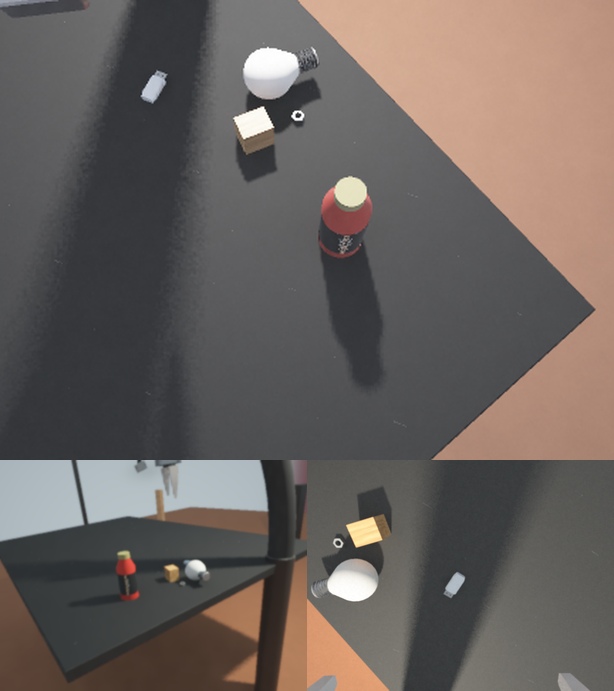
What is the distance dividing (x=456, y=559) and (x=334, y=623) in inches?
9.29

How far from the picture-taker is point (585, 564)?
33.2 cm

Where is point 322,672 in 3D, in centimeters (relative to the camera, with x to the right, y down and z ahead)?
(-74.5, 52.7, 120.0)

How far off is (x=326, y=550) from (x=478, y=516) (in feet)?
0.76

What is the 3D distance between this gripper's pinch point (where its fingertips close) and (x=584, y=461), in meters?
0.31

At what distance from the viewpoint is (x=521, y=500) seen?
0.30 m

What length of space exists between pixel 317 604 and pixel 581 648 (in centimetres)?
45.2

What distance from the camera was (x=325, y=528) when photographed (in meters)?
0.32

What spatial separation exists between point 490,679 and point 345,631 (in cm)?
27.3

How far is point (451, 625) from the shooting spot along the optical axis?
1.221 ft

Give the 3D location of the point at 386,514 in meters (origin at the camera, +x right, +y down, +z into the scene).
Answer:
(-0.104, -0.085, 0.310)

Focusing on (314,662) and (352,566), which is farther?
(314,662)

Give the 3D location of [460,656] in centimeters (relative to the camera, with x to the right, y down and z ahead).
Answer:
(0.0, 14.3, 39.5)

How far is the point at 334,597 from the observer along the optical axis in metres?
0.36

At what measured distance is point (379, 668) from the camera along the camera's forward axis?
406 mm

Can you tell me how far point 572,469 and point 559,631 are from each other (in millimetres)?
249

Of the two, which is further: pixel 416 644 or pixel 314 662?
pixel 314 662

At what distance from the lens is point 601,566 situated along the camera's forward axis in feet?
1.09

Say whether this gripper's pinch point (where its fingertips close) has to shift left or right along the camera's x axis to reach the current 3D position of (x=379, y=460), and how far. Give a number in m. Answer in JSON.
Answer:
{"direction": "left", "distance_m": 0.098}

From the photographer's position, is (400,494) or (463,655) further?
(463,655)

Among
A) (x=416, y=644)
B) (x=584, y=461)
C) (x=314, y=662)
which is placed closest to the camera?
(x=584, y=461)

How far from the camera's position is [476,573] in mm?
339

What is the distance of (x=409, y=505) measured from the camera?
305 mm

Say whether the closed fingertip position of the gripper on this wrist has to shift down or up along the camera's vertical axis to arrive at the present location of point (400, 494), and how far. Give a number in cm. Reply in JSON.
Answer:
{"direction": "up", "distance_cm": 15.9}

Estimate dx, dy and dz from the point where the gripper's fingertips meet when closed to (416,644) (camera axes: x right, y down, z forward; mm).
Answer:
(-70, 71, 280)

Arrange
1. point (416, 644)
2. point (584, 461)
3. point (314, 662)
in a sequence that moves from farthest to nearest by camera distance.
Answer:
point (314, 662) → point (416, 644) → point (584, 461)

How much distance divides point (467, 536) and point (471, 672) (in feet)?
0.82
